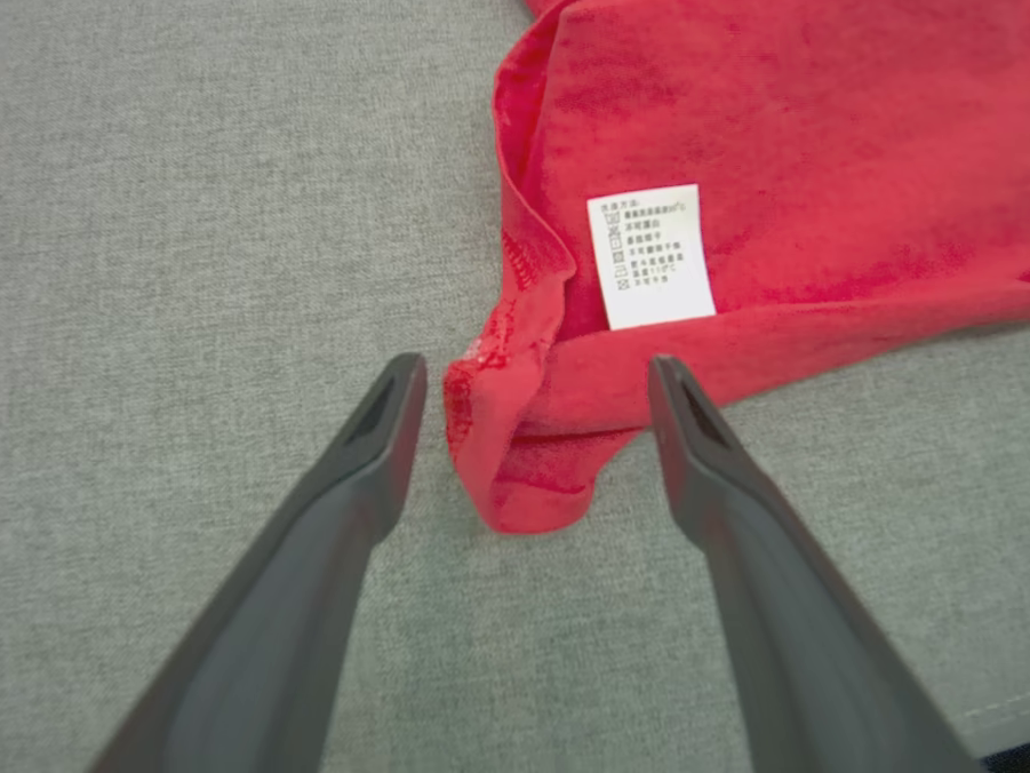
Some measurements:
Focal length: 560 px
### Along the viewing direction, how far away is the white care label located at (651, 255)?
13 cm.

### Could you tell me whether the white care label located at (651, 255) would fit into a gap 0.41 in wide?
No.

